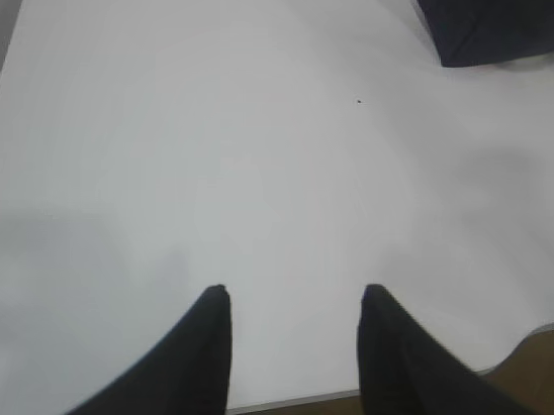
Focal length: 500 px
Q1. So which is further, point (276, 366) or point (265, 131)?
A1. Point (265, 131).

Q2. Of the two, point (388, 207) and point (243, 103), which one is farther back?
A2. Point (243, 103).

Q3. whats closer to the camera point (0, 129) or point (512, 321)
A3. Point (512, 321).

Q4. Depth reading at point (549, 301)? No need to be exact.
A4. Around 39cm.

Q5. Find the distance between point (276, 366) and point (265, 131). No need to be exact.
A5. Around 23cm.

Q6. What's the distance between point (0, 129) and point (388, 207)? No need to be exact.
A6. Around 38cm.

